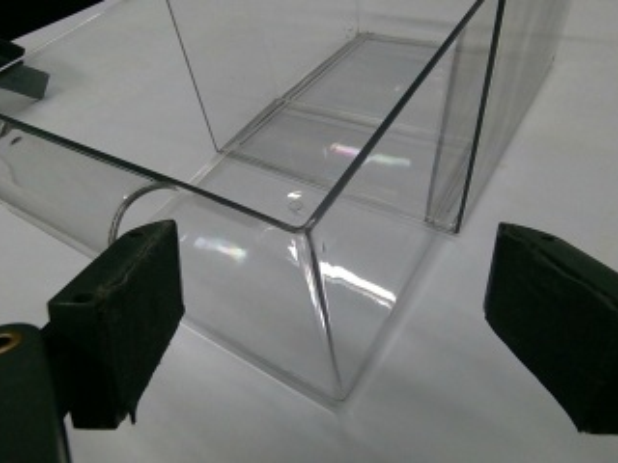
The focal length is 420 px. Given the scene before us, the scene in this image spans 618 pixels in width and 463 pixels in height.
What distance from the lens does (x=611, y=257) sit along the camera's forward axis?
0.182 metres

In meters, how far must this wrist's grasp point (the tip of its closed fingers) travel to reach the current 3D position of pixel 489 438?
0.086

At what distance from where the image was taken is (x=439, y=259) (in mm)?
191

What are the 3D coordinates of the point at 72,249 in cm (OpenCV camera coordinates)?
(-12.8, 1.0, 22.4)

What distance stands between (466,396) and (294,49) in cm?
23.9

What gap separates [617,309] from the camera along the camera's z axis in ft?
0.218

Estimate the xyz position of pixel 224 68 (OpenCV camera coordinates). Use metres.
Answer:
(-0.048, -0.092, 0.236)

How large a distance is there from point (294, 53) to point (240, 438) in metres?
0.242

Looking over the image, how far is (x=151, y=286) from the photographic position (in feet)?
0.260

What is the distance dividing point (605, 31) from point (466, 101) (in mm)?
266

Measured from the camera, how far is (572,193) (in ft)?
0.689

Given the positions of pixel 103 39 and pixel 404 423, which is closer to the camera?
pixel 404 423

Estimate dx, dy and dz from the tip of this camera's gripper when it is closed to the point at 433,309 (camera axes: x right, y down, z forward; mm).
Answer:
(45, 26, 62)

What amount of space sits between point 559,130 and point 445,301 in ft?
0.469

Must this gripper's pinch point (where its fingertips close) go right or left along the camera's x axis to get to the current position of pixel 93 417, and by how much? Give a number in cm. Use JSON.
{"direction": "left", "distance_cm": 4.1}

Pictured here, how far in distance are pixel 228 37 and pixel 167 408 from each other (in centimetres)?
18.9

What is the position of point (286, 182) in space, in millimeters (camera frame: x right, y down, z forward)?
(-13, -28, 241)

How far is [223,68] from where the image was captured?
235 mm

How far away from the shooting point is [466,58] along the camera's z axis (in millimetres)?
130

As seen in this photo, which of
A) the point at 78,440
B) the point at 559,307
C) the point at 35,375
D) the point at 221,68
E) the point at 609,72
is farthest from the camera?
the point at 609,72

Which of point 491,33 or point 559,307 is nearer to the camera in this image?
point 559,307

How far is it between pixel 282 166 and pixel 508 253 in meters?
0.174

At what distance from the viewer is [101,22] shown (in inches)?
7.53

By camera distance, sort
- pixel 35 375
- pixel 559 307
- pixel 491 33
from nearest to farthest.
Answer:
pixel 35 375 → pixel 559 307 → pixel 491 33

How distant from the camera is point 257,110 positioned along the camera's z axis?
0.886 ft

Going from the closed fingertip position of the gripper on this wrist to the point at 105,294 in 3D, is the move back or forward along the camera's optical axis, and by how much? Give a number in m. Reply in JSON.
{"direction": "back", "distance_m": 0.047}

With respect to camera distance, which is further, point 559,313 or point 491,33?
point 491,33
